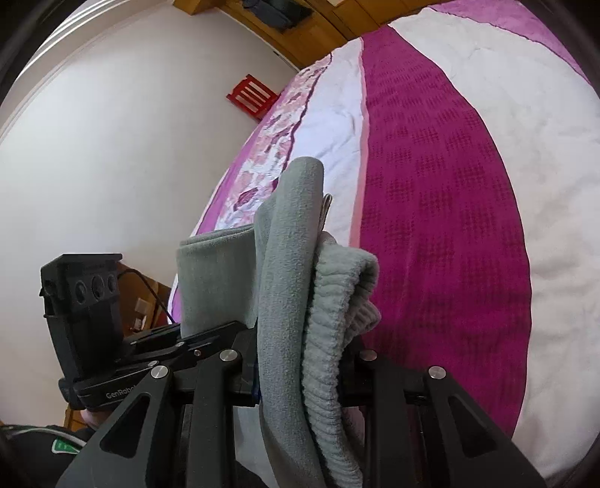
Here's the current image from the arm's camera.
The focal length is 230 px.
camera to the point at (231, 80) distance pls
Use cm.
Estimated at 189.1 cm.

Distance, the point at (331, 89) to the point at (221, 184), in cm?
Just about 52.7 cm.

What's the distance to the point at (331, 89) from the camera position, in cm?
Approximately 56.1 cm.

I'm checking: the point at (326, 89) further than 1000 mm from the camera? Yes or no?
No.

